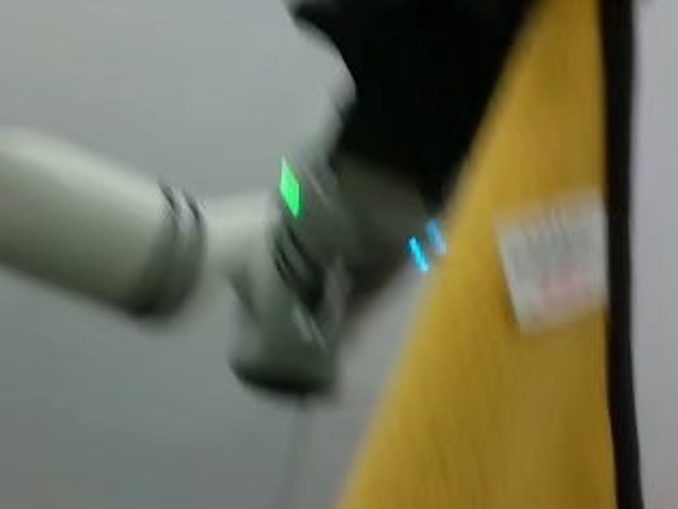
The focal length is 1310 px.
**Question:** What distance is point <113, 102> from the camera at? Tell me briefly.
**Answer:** Roughly 28.8 inches.

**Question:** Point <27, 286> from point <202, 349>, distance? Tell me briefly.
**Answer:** 4.0 inches

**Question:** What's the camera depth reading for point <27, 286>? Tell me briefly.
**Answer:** 28.2 inches.

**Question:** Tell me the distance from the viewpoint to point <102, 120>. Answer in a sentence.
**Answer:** That's 28.7 inches.

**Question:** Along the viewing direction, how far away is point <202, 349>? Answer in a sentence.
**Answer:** It's about 29.0 inches away.

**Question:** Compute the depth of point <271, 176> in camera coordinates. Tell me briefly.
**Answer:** Depth: 29.4 inches.

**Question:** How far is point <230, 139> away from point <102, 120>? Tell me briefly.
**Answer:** About 2.8 inches.

